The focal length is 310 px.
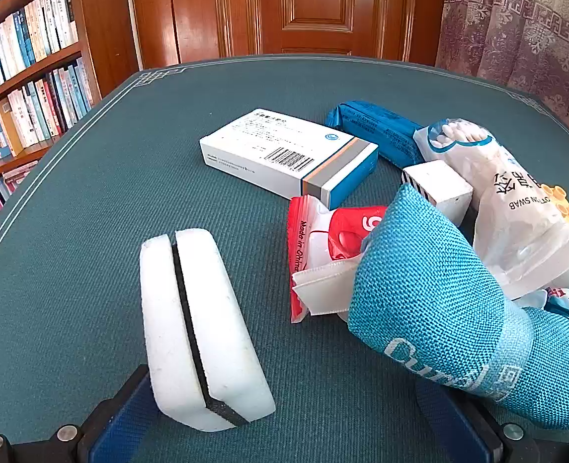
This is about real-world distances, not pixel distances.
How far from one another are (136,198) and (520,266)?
8.95 inches

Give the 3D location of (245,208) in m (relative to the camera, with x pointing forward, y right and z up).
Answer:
(0.176, -0.023, 0.013)

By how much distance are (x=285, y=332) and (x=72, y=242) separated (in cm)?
15.1

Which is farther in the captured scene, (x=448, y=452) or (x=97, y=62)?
(x=97, y=62)

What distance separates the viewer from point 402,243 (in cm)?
7.1

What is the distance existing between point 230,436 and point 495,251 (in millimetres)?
141

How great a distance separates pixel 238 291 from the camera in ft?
0.45

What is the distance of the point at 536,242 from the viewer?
107 mm

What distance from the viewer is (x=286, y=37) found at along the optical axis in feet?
2.36

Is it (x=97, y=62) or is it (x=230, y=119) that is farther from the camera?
(x=97, y=62)

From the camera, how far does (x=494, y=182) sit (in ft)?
0.42

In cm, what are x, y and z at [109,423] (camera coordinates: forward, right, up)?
(6.4, -5.1, -5.2)

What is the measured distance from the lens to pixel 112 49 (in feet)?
1.96

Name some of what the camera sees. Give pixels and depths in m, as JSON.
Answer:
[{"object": "green table", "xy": [100, 206], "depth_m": 0.189}]

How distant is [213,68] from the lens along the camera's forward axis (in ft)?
1.32

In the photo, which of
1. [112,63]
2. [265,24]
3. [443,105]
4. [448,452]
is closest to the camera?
[448,452]

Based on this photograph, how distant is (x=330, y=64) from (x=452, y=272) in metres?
0.41

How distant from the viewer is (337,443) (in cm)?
8.8
